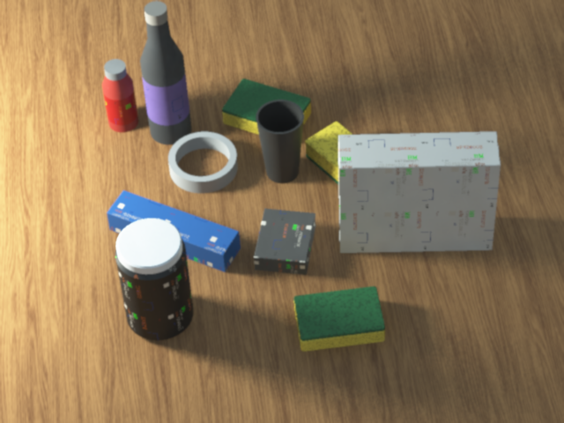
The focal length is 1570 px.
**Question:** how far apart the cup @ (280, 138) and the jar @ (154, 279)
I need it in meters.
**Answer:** ~0.30 meters

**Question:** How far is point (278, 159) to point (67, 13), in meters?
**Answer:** ~0.50 meters

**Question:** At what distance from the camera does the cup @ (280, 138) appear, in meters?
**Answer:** ~2.10 meters

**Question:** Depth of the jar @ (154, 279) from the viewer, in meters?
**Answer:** ~1.91 meters

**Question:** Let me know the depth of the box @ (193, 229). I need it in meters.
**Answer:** ~2.08 meters

